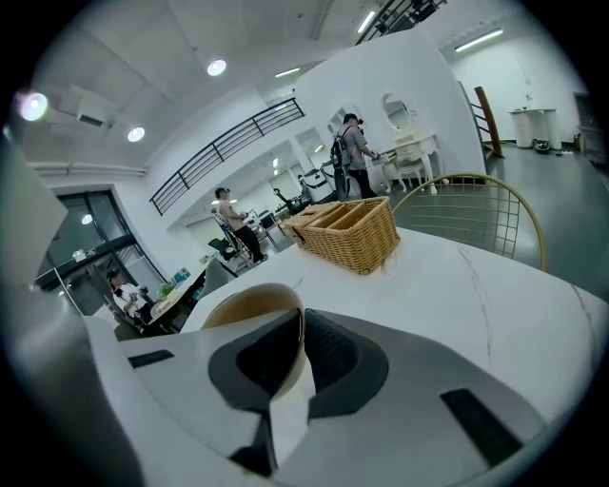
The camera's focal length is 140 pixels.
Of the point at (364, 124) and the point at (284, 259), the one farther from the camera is the point at (364, 124).
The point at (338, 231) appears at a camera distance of 8.6 inches.
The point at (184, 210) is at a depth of 156.0 inches.
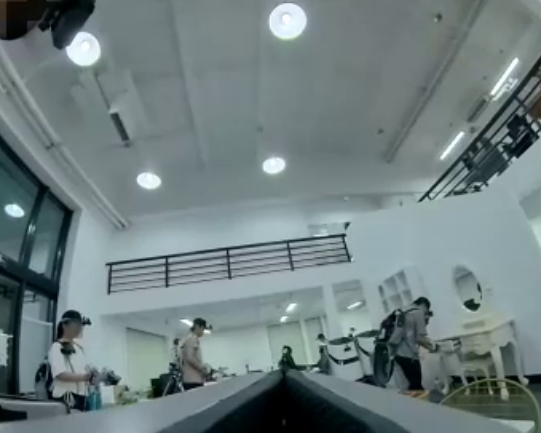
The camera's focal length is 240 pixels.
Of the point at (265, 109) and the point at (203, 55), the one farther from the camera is the point at (265, 109).
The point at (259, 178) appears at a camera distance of 271.3 inches.
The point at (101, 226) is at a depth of 218.3 inches.
